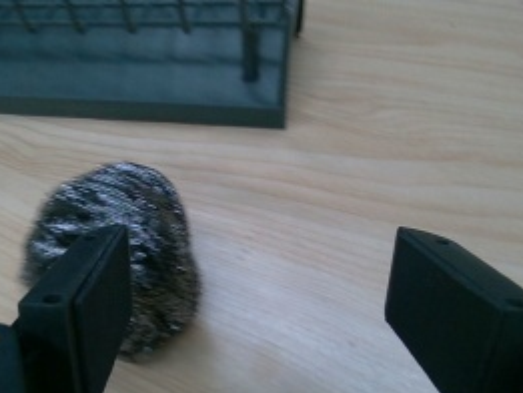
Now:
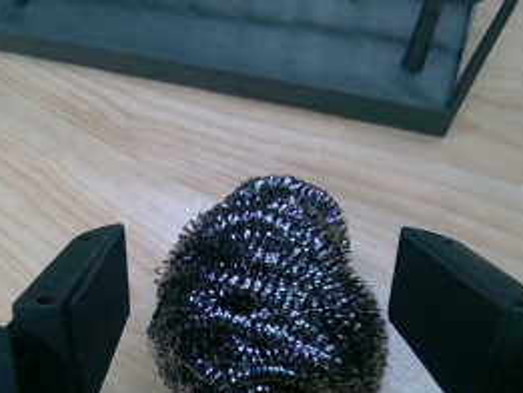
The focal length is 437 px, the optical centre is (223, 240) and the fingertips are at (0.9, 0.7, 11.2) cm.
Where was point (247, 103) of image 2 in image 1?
[130, 124]
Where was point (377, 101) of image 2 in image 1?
[227, 108]
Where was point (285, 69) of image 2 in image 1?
[156, 93]
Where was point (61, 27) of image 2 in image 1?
out of view
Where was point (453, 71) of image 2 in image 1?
[280, 77]
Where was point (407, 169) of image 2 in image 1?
[256, 156]
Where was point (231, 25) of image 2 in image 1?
[110, 65]
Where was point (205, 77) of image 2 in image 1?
[94, 108]
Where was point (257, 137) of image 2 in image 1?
[139, 149]
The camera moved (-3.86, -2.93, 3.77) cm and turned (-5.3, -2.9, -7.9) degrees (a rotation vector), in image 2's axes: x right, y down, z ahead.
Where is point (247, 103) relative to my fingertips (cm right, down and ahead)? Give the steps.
In image 1: (130, 124)
Lens distortion: small
With the camera's turn undone = (130, 124) rotated by (5.3, 2.9, 7.9) degrees = (170, 70)
Disparity in x = 170 - 247 = -77 px
Pixels from centre = 170 - 223 = -53 px
Depth = (focal length * move right - pixels from centre * move ahead) / disparity = (437 * (-3.86) - (-53) * 3.77) / (-77) = (-1686.82 - (-199.81)) / (-77) = -1487.01 / (-77) = 19.3 cm
Right of the camera = (x - centre x) * depth / focal length = (247 - 223) * 19.3 / 437 = 1.1 cm
Down from the camera = (y - centre y) * depth / focal length = (103 - 240) * 19.3 / 437 = -6.1 cm
From the fingertips = (right, down, depth) - fingertips = (1.1, -6.1, 19.3) - (0.9, 0.7, 11.2) = (0.2, -6.8, 8.1) cm
Between the fingers? no
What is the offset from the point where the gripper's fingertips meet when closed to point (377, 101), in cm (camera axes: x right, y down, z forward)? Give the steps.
In image 1: (227, 108)
Lens distortion: small
With the camera's turn undone = (227, 108) rotated by (5.3, 2.9, 7.9) degrees = (271, 66)
Disparity in x = 271 - 377 = -106 px
Pixels from centre = 271 - 223 = 48 px
Depth = (focal length * move right - pixels from centre * move ahead) / disparity = (437 * (-3.86) - 48 * 3.77) / (-106) = (-1686.82 - 180.96) / (-106) = -1867.78 / (-106) = 17.6 cm
Right of the camera = (x - centre x) * depth / focal length = (377 - 223) * 17.6 / 437 = 6.2 cm
Down from the camera = (y - centre y) * depth / focal length = (101 - 240) * 17.6 / 437 = -5.6 cm
From the fingertips = (right, down, depth) - fingertips = (6.2, -5.6, 17.6) - (0.9, 0.7, 11.2) = (5.3, -6.3, 6.4) cm
Between the fingers? no
